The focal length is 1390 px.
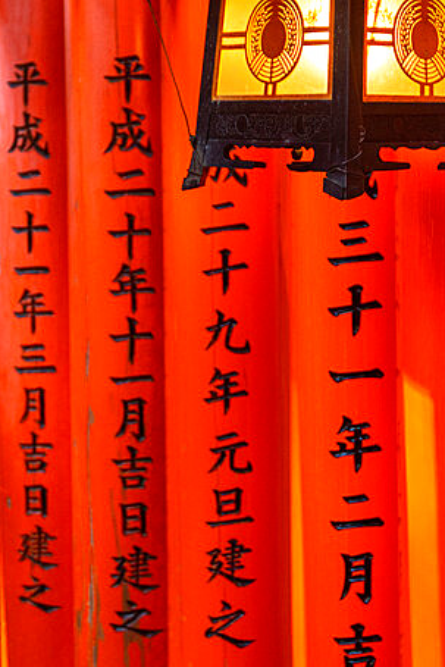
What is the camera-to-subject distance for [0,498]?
4.98m

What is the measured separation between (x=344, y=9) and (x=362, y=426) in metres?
1.36

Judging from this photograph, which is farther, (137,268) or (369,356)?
(137,268)

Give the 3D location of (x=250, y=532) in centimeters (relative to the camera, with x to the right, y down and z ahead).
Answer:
(8, 59, 411)

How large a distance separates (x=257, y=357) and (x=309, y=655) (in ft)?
2.86

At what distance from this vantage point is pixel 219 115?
2.91m

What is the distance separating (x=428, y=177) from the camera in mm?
3504

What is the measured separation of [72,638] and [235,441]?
49.4 inches

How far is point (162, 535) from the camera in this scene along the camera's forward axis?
4.45 meters

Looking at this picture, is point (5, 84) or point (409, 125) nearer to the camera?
point (409, 125)

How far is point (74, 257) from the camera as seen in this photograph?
461cm

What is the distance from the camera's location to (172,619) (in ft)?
14.0

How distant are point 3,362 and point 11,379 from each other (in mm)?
74

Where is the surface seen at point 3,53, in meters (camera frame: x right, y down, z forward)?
(-0.76, -0.97, 4.84)

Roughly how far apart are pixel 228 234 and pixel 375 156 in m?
1.39

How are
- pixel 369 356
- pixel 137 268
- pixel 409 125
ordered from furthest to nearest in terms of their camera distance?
pixel 137 268
pixel 369 356
pixel 409 125

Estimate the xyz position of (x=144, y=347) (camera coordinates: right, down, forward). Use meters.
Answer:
(-0.25, 0.04, 4.43)

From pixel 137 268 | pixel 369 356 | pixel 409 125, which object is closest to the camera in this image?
pixel 409 125

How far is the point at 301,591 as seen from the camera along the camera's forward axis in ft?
12.7

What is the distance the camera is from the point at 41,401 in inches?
191

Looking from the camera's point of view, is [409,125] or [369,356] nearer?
[409,125]

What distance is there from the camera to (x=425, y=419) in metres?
3.51

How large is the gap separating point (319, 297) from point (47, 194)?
141cm
